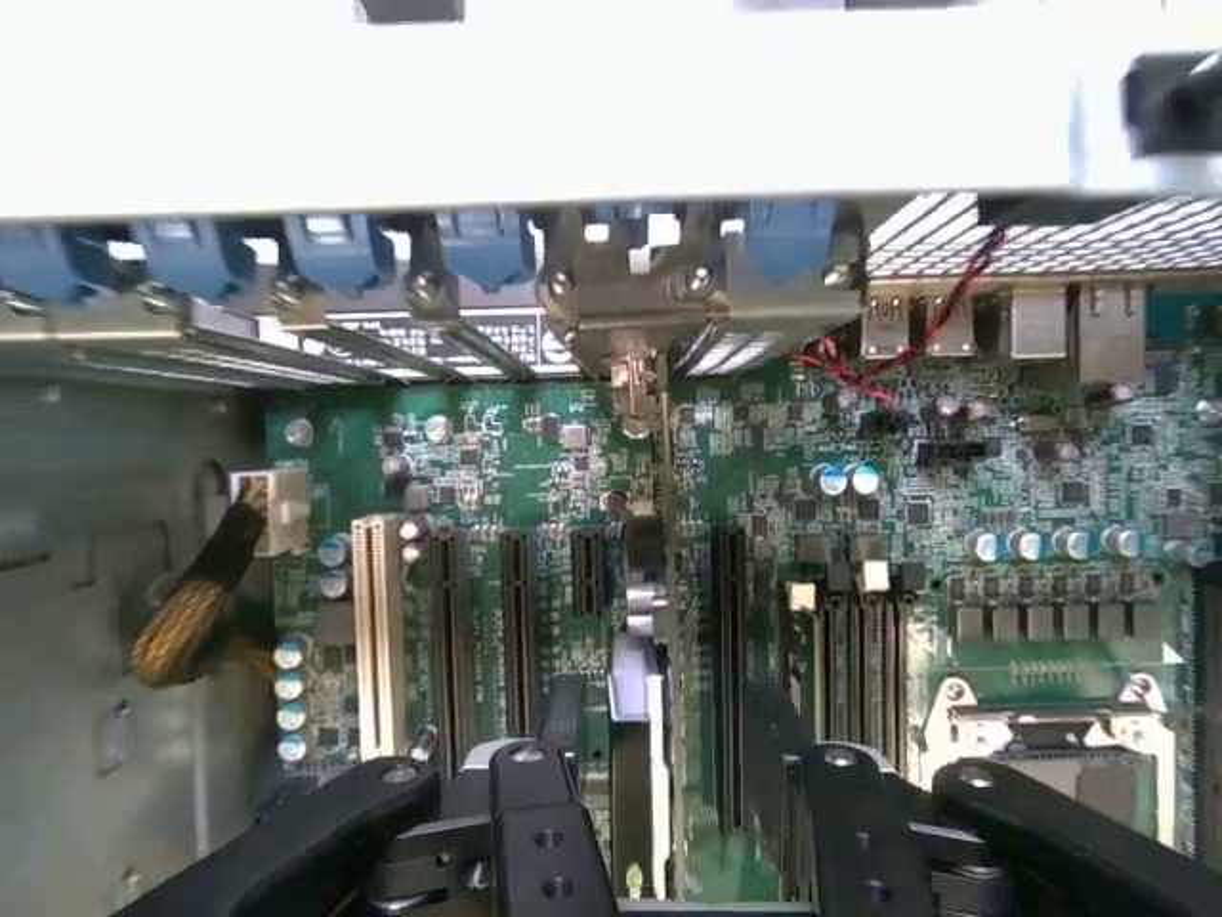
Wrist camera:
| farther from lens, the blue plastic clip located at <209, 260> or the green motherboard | The green motherboard. |
